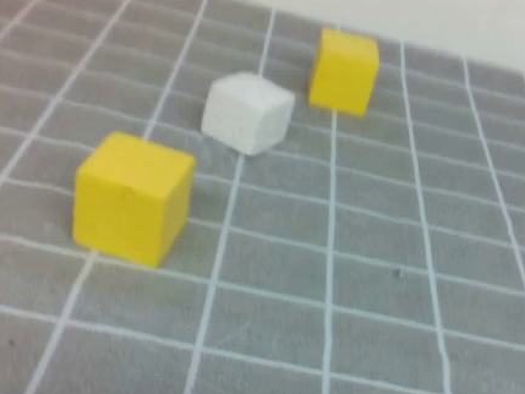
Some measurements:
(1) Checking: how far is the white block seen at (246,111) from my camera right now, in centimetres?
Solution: approximately 38.2 cm
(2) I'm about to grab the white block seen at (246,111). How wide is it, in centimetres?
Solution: approximately 4.8 cm
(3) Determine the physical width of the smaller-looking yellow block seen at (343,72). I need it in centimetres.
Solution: approximately 3.8 cm
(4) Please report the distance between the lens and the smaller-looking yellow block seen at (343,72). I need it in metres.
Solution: approximately 0.450 m
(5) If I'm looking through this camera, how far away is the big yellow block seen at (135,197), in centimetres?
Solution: approximately 28.8 cm
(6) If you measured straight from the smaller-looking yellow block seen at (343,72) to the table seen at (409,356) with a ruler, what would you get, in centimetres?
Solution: approximately 21.4 cm
